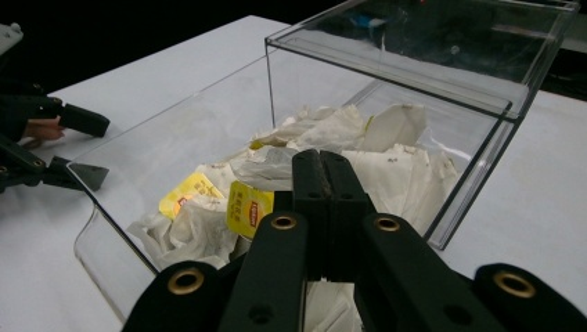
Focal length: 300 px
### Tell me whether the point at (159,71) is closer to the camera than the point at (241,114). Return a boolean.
False

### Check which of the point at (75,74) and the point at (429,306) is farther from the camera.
The point at (75,74)

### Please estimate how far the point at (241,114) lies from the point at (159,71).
28.0 cm

